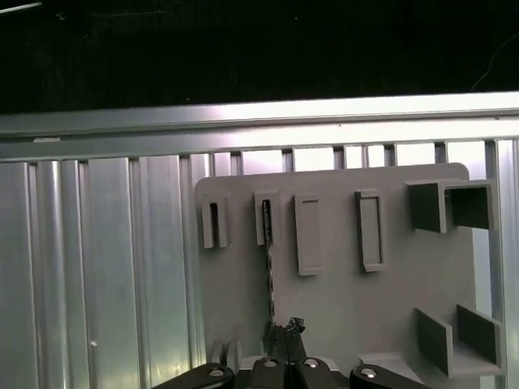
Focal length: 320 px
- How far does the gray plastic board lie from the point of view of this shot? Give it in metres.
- 0.242 m
